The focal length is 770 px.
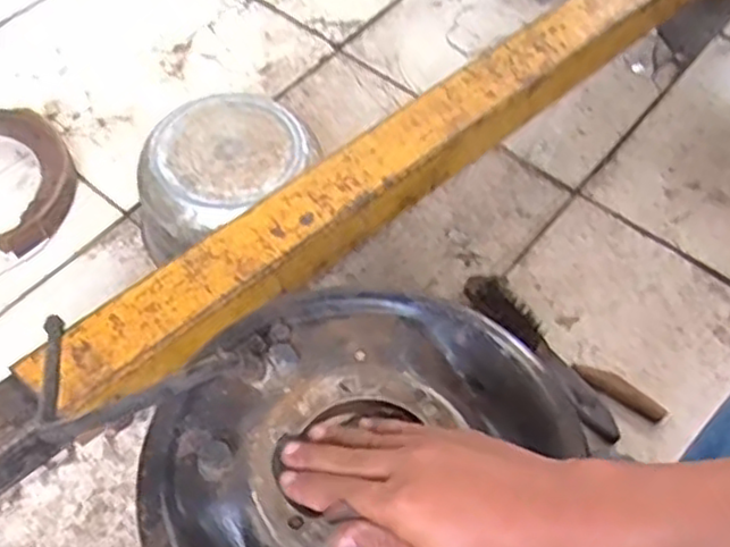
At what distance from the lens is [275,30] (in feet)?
3.692

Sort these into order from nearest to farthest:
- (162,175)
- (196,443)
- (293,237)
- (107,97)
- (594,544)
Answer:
(594,544) → (196,443) → (293,237) → (162,175) → (107,97)

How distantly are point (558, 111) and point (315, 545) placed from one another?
77.4cm

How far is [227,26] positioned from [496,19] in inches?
15.50

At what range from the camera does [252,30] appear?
112.4 cm

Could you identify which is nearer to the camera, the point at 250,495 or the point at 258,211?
the point at 250,495

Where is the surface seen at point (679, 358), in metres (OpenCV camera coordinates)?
(0.348, 0.094, 0.860)

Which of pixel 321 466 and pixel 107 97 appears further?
pixel 107 97

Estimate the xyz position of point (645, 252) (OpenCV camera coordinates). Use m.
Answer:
(0.344, -0.026, 0.951)

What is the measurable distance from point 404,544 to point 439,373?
16.4 cm

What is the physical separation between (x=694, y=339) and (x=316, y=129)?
541 mm

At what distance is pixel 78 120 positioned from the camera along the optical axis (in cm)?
101.9

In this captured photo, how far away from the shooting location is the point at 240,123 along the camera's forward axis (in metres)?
0.869

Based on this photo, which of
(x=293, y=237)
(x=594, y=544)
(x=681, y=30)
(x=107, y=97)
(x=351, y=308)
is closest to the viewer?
(x=594, y=544)

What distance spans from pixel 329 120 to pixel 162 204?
314 mm

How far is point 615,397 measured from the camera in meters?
0.830

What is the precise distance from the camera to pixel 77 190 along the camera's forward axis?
0.944 m

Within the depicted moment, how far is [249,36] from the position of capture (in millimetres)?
1115

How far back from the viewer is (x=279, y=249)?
72.8cm

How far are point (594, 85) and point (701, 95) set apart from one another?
15.2 centimetres

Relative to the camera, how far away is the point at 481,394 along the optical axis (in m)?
0.527

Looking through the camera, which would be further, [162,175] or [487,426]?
[162,175]

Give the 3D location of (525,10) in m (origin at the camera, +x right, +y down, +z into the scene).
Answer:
(0.235, -0.387, 1.138)
